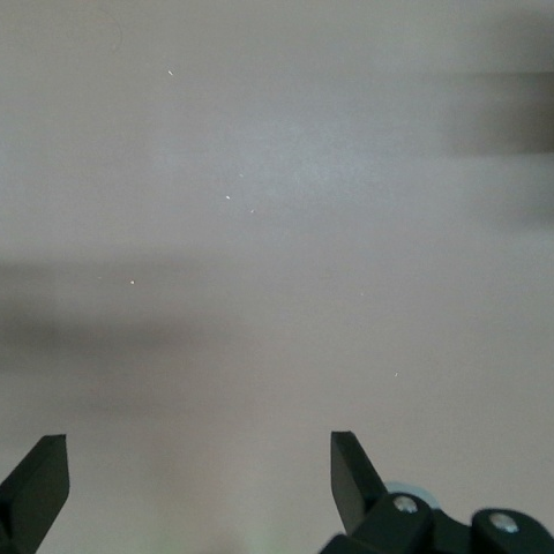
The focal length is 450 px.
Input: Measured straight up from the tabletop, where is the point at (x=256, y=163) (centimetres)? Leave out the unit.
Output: 0.0
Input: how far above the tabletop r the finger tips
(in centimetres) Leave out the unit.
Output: 45.0
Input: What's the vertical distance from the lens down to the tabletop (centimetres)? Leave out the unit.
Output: 60.1
